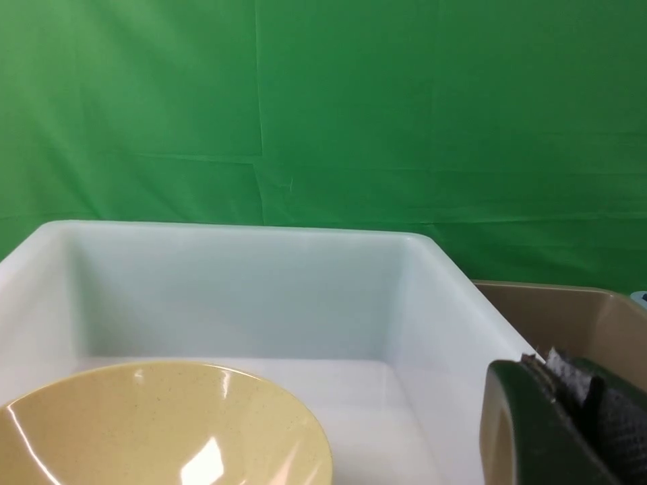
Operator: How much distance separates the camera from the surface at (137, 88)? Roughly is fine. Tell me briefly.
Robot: About 654 millimeters from the camera.
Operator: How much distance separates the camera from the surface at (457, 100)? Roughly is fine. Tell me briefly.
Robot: About 665 millimeters from the camera.
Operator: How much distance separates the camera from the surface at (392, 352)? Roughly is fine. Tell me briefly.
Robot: About 685 millimeters from the camera.
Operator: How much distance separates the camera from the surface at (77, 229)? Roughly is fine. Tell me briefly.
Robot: About 645 millimeters from the camera.
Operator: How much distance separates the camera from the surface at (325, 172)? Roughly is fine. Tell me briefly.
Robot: About 686 millimeters from the camera.
